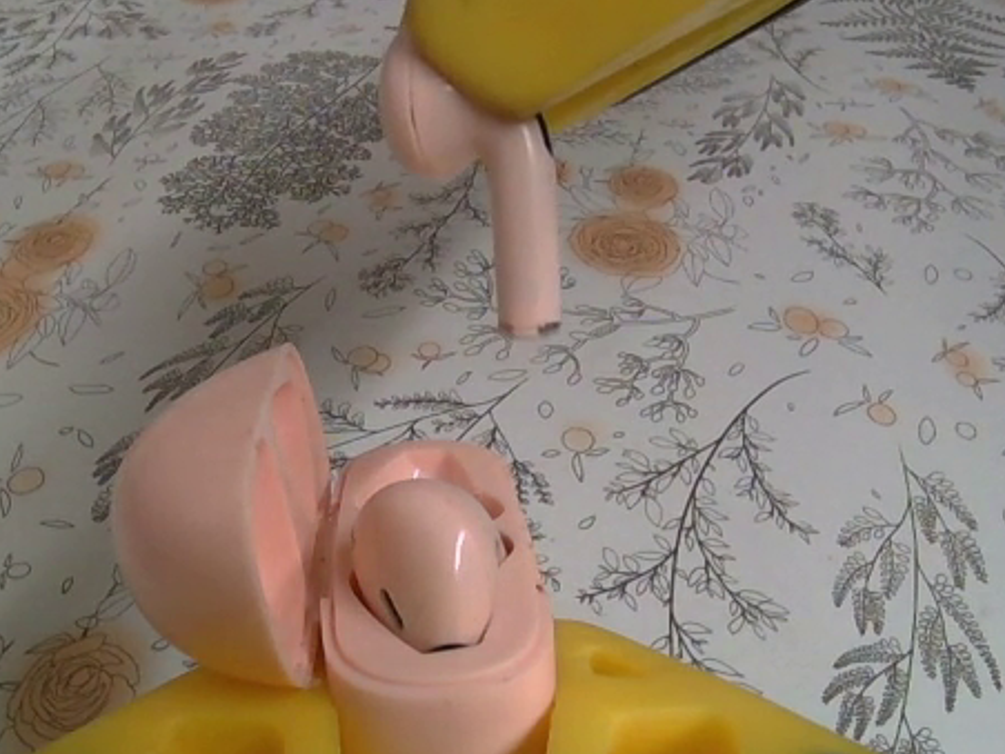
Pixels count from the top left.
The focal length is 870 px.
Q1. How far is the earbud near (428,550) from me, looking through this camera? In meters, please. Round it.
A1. Somewhere near 0.07 m.

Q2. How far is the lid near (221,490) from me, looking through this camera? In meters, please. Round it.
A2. Somewhere near 0.07 m.

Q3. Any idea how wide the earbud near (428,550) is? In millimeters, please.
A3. Somewhere near 12 mm.

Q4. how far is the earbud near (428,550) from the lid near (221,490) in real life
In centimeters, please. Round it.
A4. It's about 2 cm.

